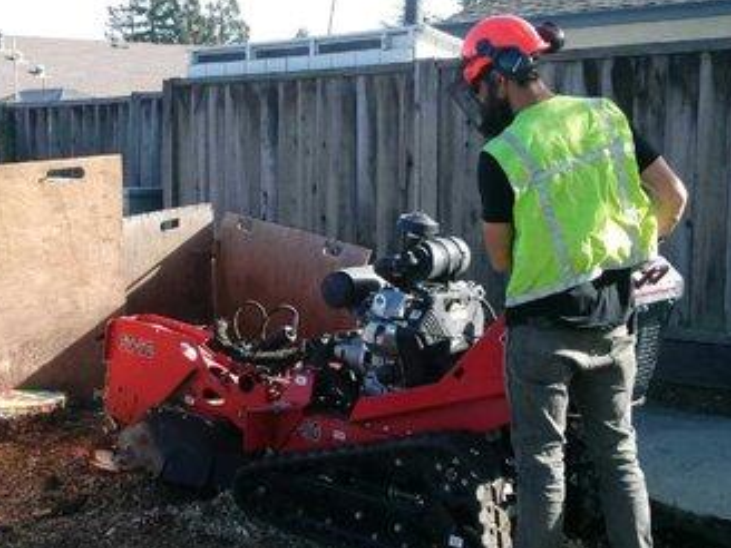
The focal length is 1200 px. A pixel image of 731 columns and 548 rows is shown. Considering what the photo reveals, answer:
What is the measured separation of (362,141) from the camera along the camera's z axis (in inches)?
340

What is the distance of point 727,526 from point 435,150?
3.78 metres

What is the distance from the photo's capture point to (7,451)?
19.8ft

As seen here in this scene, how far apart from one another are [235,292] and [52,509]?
2016mm

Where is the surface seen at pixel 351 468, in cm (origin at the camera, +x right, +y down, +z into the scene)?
(-6, 77, 474)

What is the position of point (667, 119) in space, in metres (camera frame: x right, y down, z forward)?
(1.75, -0.90, 7.23)

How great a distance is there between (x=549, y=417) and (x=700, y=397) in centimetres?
349

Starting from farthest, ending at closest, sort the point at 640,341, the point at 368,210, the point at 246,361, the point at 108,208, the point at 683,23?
the point at 683,23, the point at 368,210, the point at 108,208, the point at 246,361, the point at 640,341

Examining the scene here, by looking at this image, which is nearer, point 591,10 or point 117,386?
point 117,386

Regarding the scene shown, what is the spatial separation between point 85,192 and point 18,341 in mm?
895

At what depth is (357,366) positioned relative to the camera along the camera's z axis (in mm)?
4948

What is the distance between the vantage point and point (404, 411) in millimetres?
4567

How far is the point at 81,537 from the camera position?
4.82m

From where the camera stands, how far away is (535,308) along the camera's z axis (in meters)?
3.87

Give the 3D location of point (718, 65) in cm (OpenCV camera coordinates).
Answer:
(199, -118, 704)

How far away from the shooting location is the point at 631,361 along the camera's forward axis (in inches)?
160

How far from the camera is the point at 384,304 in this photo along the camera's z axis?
4.74m

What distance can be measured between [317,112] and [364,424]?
4.55 meters

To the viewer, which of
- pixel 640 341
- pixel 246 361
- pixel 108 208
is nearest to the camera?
pixel 640 341

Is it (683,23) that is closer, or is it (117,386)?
(117,386)

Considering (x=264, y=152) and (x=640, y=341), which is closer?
(x=640, y=341)

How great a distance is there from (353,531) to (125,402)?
4.89ft

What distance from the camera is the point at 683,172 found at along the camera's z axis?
719 cm
